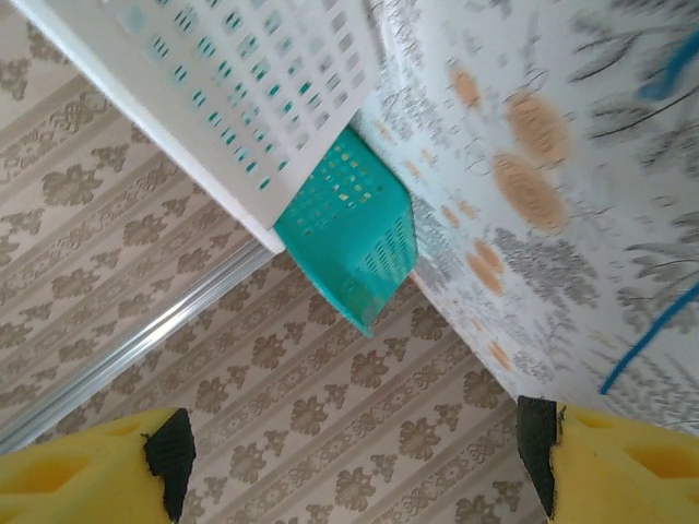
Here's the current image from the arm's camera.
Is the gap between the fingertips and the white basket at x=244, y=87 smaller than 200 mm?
Yes
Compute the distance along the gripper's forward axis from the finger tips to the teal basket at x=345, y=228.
Roughly 24.3 cm
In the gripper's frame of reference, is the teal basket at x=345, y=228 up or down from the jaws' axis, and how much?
4.6 cm down
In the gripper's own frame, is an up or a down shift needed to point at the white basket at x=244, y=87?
Up
